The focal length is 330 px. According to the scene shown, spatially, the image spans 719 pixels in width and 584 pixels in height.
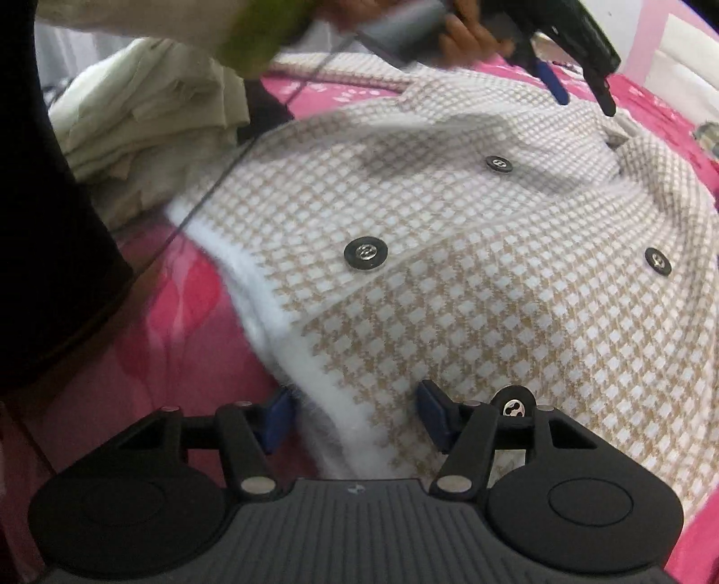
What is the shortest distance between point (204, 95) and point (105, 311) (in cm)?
19.5

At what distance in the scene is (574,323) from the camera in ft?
0.492

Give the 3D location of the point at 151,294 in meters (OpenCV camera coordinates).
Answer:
(-0.143, -0.007, 0.201)

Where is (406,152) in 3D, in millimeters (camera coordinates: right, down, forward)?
(42, -128, 260)

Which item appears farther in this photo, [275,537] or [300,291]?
[300,291]

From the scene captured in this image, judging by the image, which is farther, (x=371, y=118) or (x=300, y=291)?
(x=371, y=118)

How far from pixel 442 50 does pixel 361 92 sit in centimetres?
22.2

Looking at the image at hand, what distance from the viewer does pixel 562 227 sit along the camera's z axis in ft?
0.651

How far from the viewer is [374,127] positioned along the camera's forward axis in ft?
0.931

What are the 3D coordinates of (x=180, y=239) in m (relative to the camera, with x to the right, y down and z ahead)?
(-0.134, -0.049, 0.226)

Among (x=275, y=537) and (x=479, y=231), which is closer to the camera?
(x=275, y=537)

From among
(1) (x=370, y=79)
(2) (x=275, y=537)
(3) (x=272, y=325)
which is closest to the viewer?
(2) (x=275, y=537)

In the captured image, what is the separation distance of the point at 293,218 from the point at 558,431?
0.198 metres

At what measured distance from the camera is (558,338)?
0.482 feet

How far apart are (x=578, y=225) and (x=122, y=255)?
0.349 m

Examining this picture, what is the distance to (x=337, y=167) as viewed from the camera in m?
0.247

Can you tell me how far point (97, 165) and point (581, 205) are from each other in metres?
0.418

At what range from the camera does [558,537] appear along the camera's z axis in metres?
0.037

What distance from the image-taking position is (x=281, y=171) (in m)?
0.243

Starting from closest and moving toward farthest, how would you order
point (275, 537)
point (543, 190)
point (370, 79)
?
point (275, 537) → point (543, 190) → point (370, 79)

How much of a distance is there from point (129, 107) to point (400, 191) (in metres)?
0.240

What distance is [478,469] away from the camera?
0.060m

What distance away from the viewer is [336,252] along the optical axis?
199 millimetres
